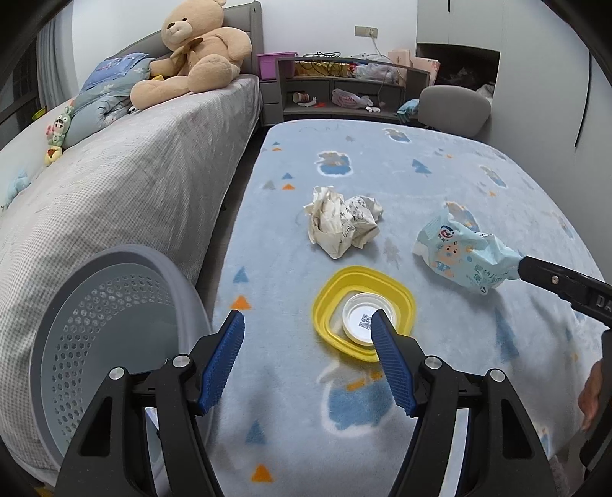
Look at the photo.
1. Checking: how far is the surface at (255, 221) from the surface at (389, 437)? A rough figure will do. Spell it out.
Twenty-four centimetres.
2. Between the surface at (306, 390) and the surface at (350, 408), how far is it? A rough figure will do. Spell it out.
Three centimetres.
3. Compute the depth of the surface at (404, 251) in camera coordinates. A rough figure will do. Spell it out.
Twenty-two centimetres.
